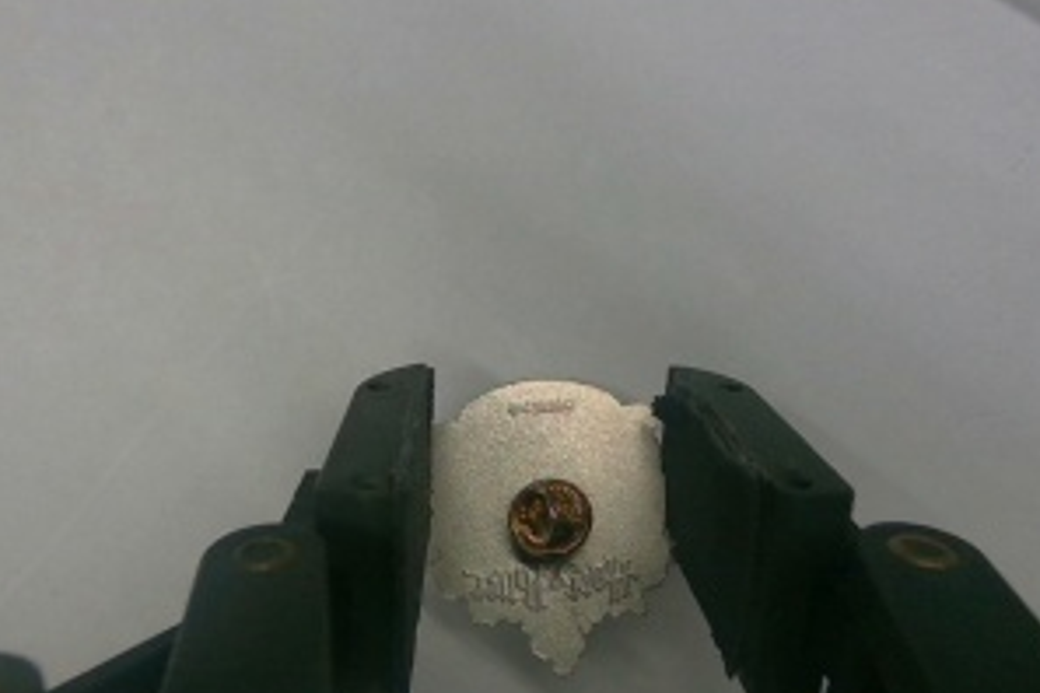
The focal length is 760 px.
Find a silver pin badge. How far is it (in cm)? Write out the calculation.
Pixel: (548, 477)
Edge pixels: (549, 383), (549, 659)
Size in the image = 659 − 383 = 276 px
Real size ≈ 3.5 cm
Distance = focal length × real size ÷ size in the image = 760 × 3.5 ÷ 276 = 9.6 cm
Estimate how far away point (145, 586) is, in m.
0.13
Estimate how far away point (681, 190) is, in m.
0.14
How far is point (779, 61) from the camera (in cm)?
14.3
